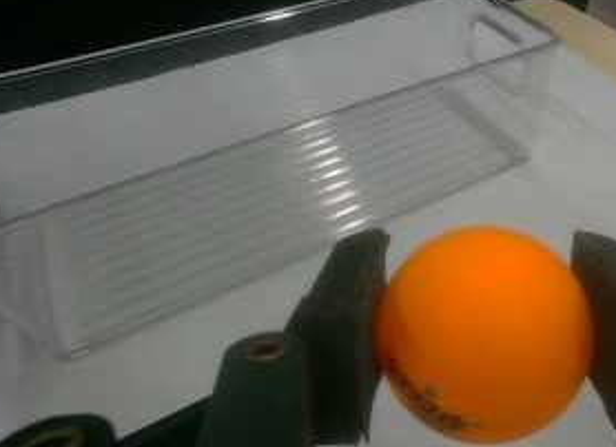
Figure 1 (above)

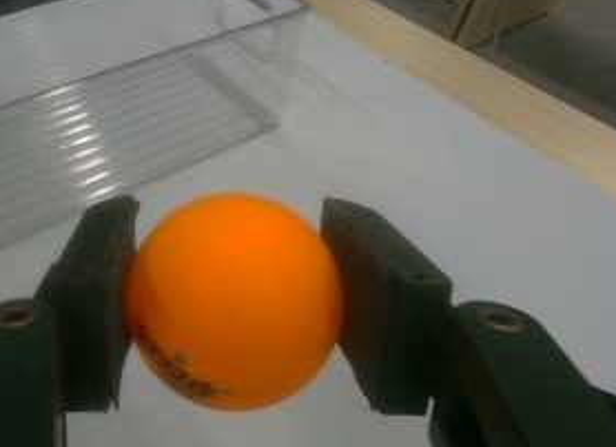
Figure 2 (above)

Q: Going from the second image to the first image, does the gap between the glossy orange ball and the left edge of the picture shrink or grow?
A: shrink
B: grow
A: B
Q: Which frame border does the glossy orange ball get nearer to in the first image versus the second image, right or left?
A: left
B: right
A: B
